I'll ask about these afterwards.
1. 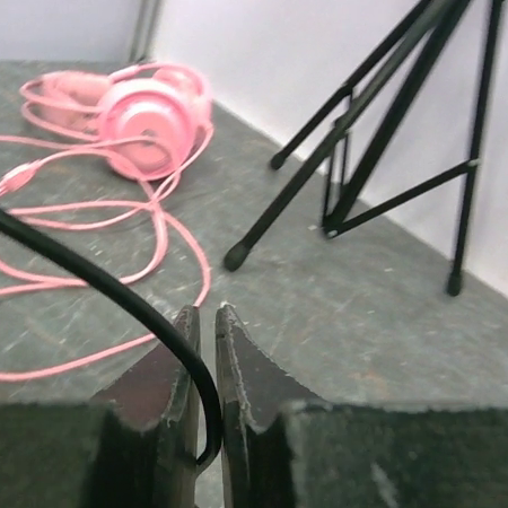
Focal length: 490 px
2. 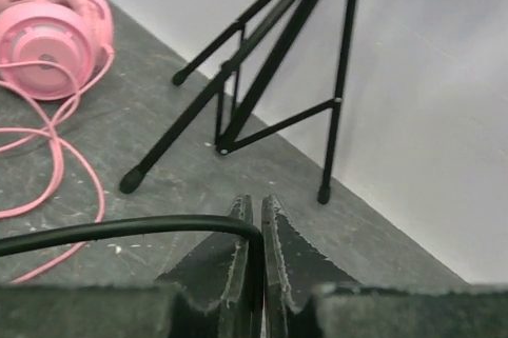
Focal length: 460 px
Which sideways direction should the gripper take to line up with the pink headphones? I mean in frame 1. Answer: Left
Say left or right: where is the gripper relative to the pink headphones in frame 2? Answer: Right
